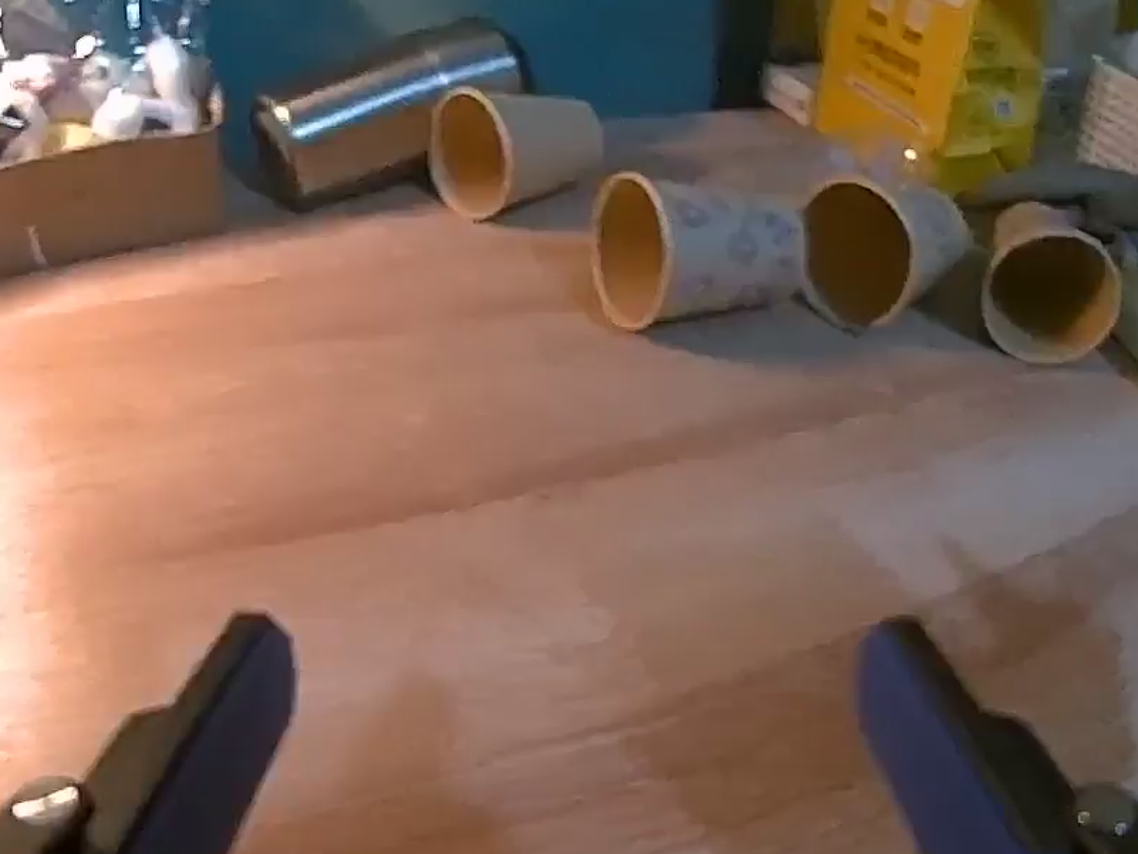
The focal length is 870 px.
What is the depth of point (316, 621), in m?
0.26
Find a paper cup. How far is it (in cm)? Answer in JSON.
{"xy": [679, 252], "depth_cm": 36.4}
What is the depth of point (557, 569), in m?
0.29
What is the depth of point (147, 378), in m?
0.35
